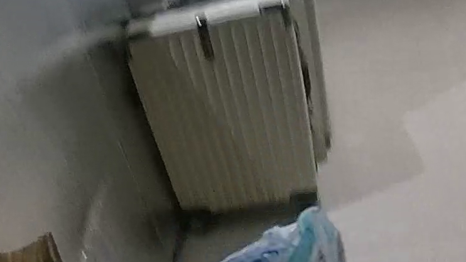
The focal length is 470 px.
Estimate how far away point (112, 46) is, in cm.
86.1
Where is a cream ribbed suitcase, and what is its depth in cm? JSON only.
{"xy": [217, 70], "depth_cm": 91.5}
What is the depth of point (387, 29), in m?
2.03
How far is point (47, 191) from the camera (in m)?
0.57
